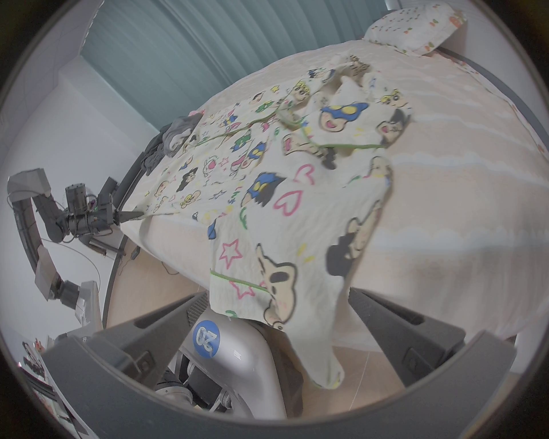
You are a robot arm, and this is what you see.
depth to the surface at column 357, row 109 (cm): 12
closest to lens, the surface at column 405, row 163 or the surface at column 353, row 347: surface at column 353, row 347
the surface at column 322, row 151 distance from viewpoint (cm): 13
farther one between the surface at column 353, row 191 and the surface at column 193, row 307: surface at column 353, row 191
viewer distance to the surface at column 367, row 250 (cm): 9
direct distance the surface at column 405, row 163–the surface at column 353, row 347 (cm): 16
